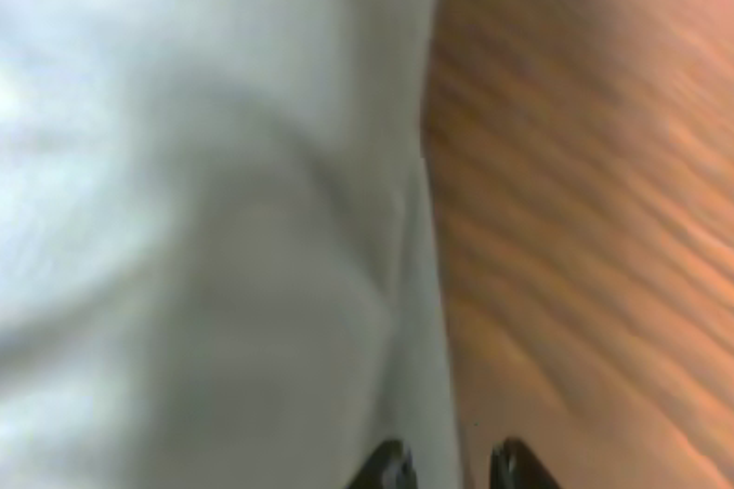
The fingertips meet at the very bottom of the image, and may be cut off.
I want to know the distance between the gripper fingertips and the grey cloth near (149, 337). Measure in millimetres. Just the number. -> 99
